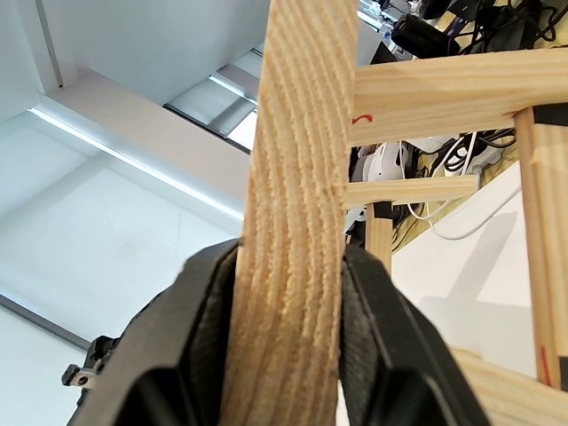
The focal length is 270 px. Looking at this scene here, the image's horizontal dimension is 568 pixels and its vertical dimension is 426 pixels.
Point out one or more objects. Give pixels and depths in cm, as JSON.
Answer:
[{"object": "seat", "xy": [302, 107], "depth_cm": 8.2}]

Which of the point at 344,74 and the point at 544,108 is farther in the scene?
the point at 544,108

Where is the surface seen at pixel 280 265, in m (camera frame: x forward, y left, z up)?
(0.070, 0.001, -0.010)

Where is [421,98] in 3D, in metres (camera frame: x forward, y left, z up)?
(0.107, -0.055, 0.051)

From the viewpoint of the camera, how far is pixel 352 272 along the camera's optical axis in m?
0.07

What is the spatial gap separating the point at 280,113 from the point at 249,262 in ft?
0.15

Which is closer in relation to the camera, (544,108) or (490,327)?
(544,108)

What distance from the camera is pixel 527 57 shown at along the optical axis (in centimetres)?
10.7

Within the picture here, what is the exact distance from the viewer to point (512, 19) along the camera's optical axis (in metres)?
0.52

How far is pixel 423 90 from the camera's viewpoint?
10.6 cm

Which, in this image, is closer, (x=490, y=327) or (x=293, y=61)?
(x=293, y=61)

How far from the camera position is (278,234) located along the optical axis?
0.07 metres

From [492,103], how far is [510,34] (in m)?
0.62

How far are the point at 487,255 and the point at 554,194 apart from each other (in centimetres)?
26.0

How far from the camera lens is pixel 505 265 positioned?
0.965ft

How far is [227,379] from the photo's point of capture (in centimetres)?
6.5

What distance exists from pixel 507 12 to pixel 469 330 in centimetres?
66.7

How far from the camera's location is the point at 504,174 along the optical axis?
0.36 meters
